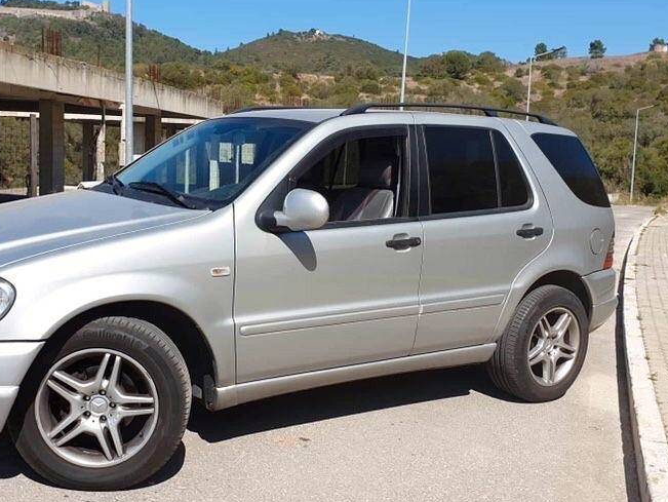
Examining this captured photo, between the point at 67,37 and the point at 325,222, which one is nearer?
the point at 325,222

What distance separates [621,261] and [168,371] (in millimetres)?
13730

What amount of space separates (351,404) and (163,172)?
1968 millimetres

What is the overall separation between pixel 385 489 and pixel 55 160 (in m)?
20.8

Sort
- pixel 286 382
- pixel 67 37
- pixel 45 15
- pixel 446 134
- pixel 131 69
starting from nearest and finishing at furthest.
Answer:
pixel 286 382, pixel 446 134, pixel 131 69, pixel 67 37, pixel 45 15

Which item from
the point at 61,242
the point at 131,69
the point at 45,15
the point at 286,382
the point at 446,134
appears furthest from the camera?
the point at 45,15

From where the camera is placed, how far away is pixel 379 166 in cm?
517

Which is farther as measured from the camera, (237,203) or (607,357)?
(607,357)

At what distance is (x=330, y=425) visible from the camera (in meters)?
5.19

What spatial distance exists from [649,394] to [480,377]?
1.20m

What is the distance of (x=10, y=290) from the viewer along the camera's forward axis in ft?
11.9

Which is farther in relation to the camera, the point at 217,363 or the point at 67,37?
the point at 67,37

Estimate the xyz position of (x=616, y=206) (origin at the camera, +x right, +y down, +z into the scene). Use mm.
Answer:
(15780, -2484, 48205)

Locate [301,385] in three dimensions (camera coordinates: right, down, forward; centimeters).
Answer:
(-18, 74, 462)

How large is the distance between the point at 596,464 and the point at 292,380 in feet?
6.09

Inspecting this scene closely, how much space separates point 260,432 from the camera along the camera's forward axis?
16.3 ft

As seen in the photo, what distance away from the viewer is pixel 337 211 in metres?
4.93

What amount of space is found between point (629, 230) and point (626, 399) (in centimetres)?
2076

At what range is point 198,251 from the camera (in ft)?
13.4

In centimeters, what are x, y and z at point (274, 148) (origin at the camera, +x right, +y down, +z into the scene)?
(-34, -58, 476)

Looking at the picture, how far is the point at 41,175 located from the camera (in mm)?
22793

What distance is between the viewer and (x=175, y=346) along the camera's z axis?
4.10 meters

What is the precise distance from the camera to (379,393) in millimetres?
5950
